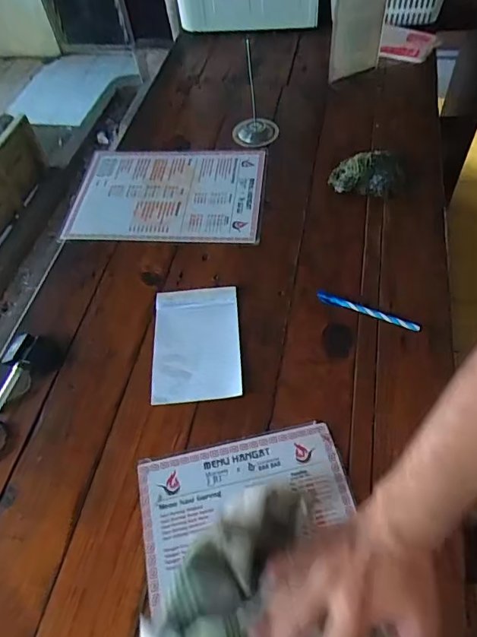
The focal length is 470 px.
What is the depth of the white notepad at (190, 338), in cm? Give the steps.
Edges: (196, 289), (196, 402)
Real size: about 14.0 cm
Size in the image = 402 - 289 = 113 px
Distance = focal length * real size / size in the image = 470 * 14.0 / 113 = 58.2 cm
